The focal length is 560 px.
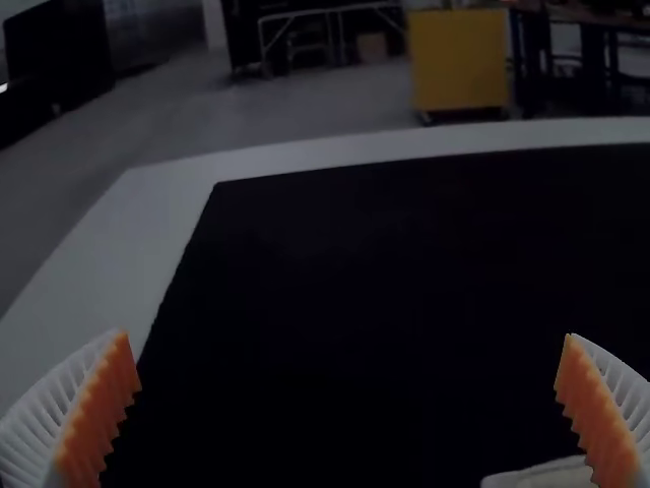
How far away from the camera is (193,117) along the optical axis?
4869mm

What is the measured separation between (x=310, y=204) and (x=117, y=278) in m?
0.280

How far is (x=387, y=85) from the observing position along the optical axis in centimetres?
513.7

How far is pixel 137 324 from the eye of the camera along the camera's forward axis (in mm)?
540

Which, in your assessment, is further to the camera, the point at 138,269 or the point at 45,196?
the point at 45,196

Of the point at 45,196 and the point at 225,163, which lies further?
the point at 45,196

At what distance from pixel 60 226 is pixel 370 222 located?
9.285 feet

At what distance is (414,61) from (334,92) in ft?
4.908

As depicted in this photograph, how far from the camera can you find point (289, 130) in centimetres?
403.2

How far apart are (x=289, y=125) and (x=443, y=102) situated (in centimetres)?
117.7

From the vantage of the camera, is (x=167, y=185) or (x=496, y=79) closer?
(x=167, y=185)

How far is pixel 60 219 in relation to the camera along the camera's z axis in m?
3.028

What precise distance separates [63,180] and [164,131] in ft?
3.667

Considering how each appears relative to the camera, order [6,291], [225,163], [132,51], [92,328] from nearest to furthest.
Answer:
[92,328]
[225,163]
[6,291]
[132,51]

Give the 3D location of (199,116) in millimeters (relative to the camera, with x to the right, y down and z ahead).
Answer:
(-1378, -1259, 4841)

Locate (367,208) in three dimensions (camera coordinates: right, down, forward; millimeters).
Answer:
(22, -58, 726)

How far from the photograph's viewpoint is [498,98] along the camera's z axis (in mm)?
3810

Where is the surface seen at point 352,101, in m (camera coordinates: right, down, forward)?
(0.023, -1.320, 4.706)

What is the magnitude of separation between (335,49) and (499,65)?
3.011 m

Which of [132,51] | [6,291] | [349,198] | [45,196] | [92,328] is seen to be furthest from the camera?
[132,51]

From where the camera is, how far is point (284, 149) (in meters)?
1.041

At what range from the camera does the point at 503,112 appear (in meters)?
3.912

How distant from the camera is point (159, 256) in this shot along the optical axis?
0.679 metres
